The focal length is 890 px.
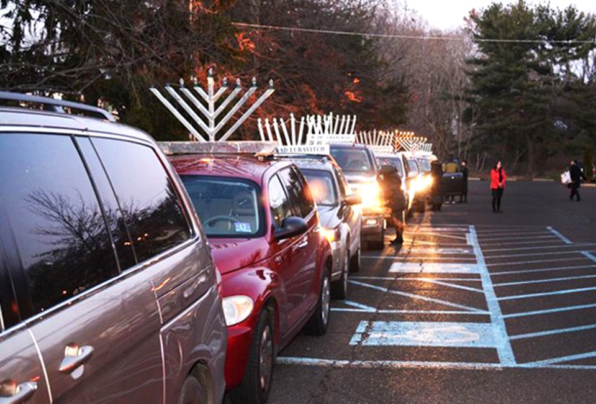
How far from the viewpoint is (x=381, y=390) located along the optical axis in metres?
6.83

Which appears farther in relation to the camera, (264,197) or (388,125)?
(388,125)

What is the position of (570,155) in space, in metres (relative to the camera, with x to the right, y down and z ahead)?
(22.41, -3.85, 73.25)

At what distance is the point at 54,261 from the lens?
278 centimetres

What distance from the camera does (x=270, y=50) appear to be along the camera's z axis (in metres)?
31.2

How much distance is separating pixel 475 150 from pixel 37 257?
77347mm

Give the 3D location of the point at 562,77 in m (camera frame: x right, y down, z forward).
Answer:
(22.16, -10.42, 74.62)

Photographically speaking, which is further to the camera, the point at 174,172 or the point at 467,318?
the point at 467,318

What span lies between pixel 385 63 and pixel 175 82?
27427 millimetres

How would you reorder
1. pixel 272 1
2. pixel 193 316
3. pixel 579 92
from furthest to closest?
pixel 579 92, pixel 272 1, pixel 193 316

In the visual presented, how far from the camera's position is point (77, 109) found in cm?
388

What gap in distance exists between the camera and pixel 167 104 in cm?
1698

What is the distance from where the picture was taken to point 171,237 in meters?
4.07

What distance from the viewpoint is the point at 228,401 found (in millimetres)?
6469

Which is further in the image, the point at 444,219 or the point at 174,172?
the point at 444,219

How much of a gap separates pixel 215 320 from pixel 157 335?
91 cm

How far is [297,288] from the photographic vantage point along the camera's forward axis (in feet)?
24.8

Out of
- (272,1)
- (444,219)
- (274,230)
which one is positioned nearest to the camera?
(274,230)

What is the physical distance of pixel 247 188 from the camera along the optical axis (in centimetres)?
738

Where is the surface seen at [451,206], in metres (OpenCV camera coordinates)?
(5.87, 0.18, 34.22)

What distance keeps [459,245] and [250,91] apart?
217 inches

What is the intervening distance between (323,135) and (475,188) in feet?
104

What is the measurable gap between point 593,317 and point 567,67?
68.7 m
